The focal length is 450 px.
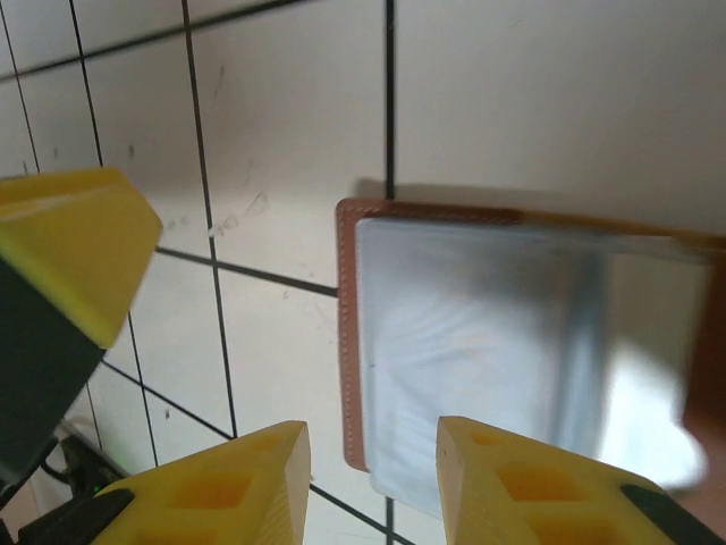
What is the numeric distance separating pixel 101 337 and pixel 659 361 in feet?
0.43

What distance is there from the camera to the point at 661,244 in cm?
10.2

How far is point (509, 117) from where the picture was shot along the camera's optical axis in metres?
0.12

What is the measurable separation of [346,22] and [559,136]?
0.245 ft

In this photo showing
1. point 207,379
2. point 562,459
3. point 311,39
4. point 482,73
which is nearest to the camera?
point 562,459

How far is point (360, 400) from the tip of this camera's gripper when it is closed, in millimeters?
73

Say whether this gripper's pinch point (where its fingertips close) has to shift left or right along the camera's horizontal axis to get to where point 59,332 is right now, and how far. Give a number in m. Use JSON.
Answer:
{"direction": "left", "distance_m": 0.069}

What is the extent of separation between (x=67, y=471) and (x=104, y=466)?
0.267 feet

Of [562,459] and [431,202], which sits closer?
[562,459]

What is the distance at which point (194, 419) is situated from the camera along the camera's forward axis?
0.27m

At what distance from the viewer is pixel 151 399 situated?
0.30 m

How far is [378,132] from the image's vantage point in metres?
0.14

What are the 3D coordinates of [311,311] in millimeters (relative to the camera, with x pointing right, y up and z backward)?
(-20, -14, -179)

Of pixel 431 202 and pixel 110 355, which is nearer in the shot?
pixel 431 202

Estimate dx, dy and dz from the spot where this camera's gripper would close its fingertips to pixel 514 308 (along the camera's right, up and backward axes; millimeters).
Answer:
(39, 26, -29)

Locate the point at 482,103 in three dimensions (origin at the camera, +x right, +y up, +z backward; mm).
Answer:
(32, 46, -118)

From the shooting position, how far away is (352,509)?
0.639 feet

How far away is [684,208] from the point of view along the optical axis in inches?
3.83

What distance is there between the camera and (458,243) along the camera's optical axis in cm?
12.8

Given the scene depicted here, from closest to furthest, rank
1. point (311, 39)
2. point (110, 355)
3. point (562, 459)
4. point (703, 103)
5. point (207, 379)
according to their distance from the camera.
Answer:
1. point (562, 459)
2. point (703, 103)
3. point (311, 39)
4. point (207, 379)
5. point (110, 355)

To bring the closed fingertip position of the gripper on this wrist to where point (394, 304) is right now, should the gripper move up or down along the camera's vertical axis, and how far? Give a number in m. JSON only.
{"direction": "up", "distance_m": 0.026}

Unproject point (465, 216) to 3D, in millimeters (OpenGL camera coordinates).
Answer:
(29, 17, -128)

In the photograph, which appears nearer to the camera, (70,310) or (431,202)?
(70,310)

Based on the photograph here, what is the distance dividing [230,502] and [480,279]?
8.5cm

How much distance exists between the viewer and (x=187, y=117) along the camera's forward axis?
0.646 feet

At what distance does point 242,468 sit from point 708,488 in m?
0.11

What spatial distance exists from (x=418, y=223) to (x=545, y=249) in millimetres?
36
